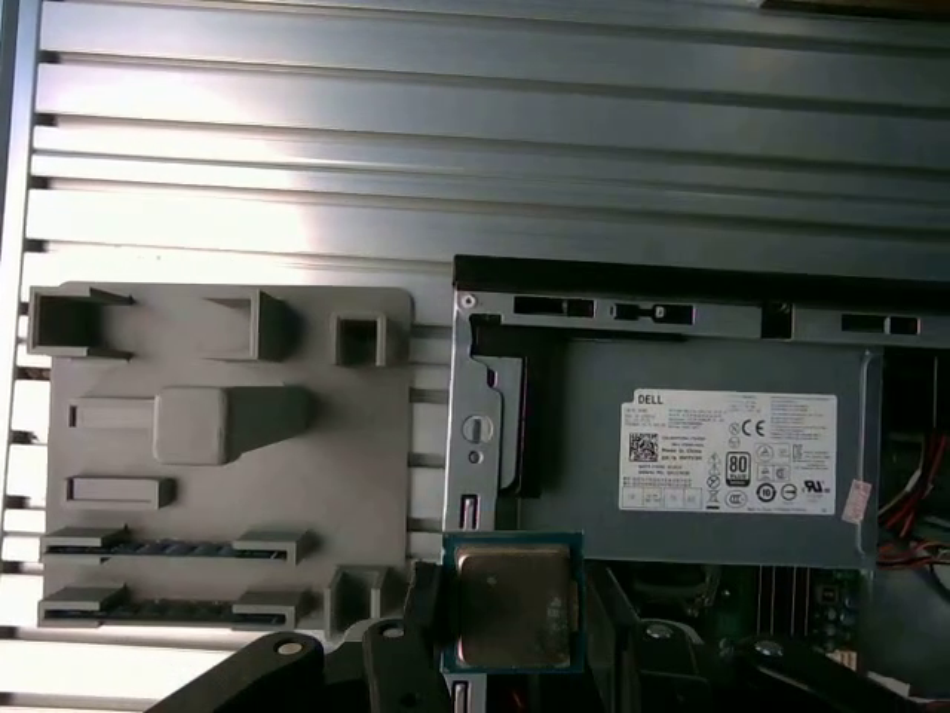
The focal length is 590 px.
- Please determine how far apart the grey fixture tray at column 224, row 447 and the power supply at column 713, row 447 are.
[a] 18 cm
[b] 6 cm
[c] 13 cm
[d] 9 cm
- a
- How about the power supply, does it exceed 10 cm across?
[a] Yes
[b] No
- b
- how long is the power supply actually, not in the image
[a] 12 cm
[b] 22 cm
- a
- Which is nearer to us in this shot, the grey fixture tray or the cpu?
[a] the cpu
[b] the grey fixture tray
- a
